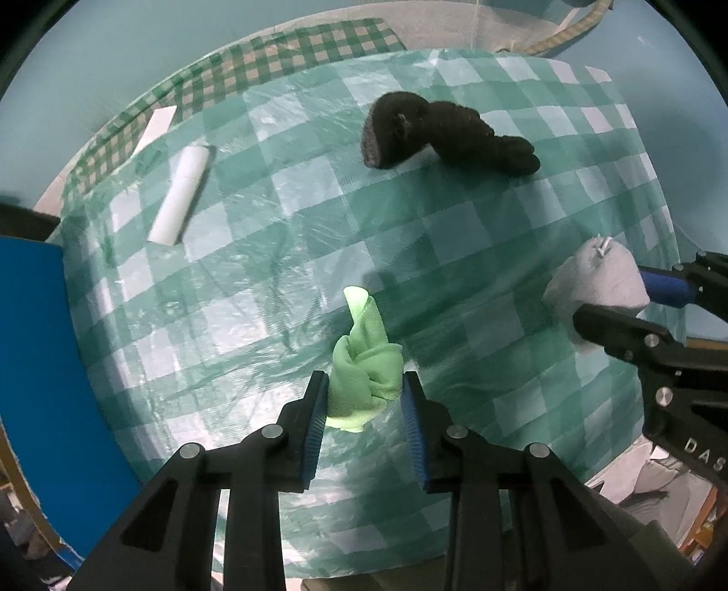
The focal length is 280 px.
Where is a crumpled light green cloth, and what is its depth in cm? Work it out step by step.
Pixel: (364, 368)
Opposite edges: (332, 356), (403, 367)
Apparent span = √((403 − 332)² + (367 − 356)²) = 72 px
Real span ≈ 3.0 cm
Distance = focal length × real span ÷ apparent span = 280 × 3.0 ÷ 72 = 11.7 cm
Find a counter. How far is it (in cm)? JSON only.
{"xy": [455, 237], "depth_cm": 15.1}
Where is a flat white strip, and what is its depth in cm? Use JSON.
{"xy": [155, 125], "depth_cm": 47.0}
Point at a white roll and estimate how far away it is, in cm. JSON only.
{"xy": [182, 200], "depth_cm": 14.1}
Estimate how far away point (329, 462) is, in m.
0.152
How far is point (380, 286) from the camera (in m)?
0.151
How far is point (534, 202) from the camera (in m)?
0.150
